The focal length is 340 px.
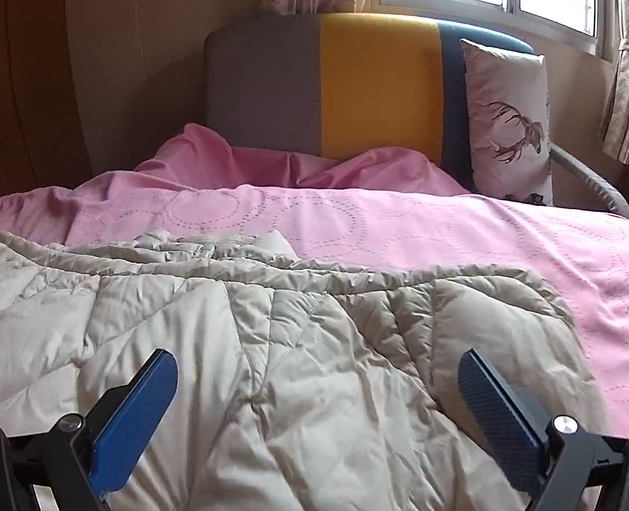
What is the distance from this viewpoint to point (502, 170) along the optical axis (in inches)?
34.44

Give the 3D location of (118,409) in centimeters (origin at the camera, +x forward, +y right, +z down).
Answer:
(7.4, -5.3, 4.1)

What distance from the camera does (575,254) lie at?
33.9cm

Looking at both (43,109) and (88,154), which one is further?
(88,154)

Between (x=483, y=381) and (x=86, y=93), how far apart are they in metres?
1.834

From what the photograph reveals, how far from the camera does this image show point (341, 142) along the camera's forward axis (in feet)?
3.289

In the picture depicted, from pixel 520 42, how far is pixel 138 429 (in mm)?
1366

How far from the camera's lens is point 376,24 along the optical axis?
0.876m

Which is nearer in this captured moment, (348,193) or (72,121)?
(348,193)

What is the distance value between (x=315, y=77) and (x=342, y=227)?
0.750 m

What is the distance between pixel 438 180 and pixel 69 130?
65.61 inches

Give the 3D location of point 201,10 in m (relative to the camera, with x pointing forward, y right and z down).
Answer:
(1.049, -0.449, -0.977)

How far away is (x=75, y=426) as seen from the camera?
0.201ft

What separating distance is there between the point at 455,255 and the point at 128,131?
152.8cm

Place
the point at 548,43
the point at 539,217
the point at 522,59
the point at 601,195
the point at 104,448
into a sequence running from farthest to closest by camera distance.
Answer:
the point at 548,43, the point at 522,59, the point at 601,195, the point at 539,217, the point at 104,448

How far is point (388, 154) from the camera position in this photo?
3.081 feet

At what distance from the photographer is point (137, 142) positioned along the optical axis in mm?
1356

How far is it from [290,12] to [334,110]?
454mm

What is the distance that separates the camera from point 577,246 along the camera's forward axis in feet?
1.158

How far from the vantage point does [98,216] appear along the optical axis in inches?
17.30

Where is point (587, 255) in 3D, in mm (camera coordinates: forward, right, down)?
(337, 351, -2)

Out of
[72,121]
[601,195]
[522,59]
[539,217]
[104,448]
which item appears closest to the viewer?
[104,448]

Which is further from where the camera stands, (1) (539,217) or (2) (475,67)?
(2) (475,67)
